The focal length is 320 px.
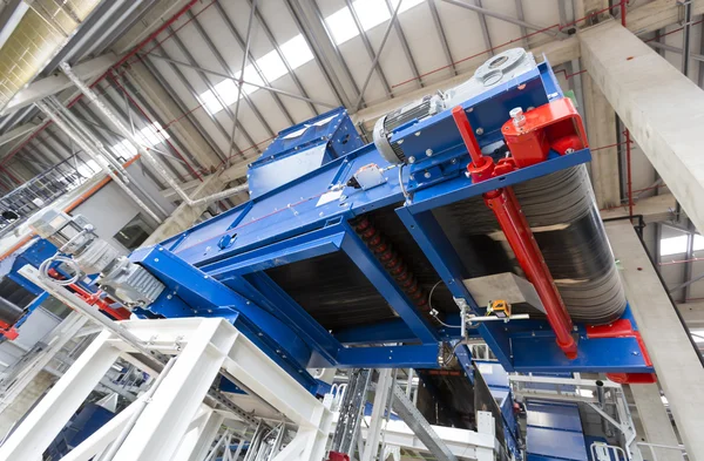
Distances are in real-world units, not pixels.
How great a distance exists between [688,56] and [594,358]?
6143mm

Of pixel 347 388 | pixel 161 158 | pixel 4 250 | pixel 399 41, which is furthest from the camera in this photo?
pixel 161 158

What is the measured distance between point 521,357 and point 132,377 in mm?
8383

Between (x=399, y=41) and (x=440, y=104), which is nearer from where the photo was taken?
(x=440, y=104)

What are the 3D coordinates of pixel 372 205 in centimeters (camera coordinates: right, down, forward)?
(13, -15, 196)

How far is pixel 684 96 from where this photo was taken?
2.93 meters

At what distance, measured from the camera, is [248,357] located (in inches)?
80.7

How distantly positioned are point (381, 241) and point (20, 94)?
8.17 m

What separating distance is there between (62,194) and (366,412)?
8.67 m

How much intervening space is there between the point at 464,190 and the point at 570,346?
1.30m

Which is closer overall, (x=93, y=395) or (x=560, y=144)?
(x=560, y=144)

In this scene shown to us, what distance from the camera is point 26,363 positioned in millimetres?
6117

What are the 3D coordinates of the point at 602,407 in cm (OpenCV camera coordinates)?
(456, 323, 587)

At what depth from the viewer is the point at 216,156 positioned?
34.0 ft

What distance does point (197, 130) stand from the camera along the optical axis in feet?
32.6

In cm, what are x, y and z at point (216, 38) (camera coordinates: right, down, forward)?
(-339, -482, 806)

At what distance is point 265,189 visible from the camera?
3709 mm

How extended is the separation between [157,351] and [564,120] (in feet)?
8.57

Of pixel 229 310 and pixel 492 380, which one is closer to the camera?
pixel 229 310

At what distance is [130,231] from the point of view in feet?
28.0

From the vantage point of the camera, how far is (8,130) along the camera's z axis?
932cm

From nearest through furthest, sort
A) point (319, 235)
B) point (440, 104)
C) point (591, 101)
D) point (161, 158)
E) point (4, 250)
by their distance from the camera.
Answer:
point (440, 104), point (319, 235), point (4, 250), point (591, 101), point (161, 158)

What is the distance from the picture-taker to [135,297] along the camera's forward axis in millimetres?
2131
